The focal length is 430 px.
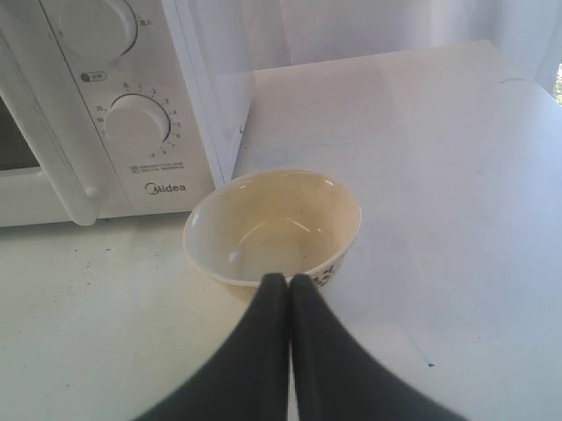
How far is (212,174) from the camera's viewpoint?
37.9 cm

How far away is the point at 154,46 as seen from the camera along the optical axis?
0.300 metres

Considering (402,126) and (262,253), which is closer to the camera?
(262,253)

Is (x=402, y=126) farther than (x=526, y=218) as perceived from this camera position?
Yes

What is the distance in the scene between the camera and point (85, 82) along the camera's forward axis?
31.7 cm

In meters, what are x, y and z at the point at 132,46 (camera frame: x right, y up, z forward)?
(-0.101, 0.099, 0.299)

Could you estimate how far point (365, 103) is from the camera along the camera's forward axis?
1.960 feet

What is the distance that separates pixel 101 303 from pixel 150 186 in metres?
0.106

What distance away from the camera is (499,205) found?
392 millimetres

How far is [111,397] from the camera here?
0.946 ft

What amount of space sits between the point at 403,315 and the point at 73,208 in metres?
0.289

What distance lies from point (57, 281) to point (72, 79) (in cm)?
18.2

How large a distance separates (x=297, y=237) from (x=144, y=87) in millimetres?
172

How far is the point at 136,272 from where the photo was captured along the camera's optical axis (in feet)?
1.258

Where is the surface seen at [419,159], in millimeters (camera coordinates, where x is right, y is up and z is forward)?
(150, 34, 468)

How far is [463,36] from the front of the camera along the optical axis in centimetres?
74.3

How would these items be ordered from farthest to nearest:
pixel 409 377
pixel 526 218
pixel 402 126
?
pixel 402 126, pixel 526 218, pixel 409 377

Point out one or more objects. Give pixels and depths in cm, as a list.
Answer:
- bowl (273,226): 38.0 cm
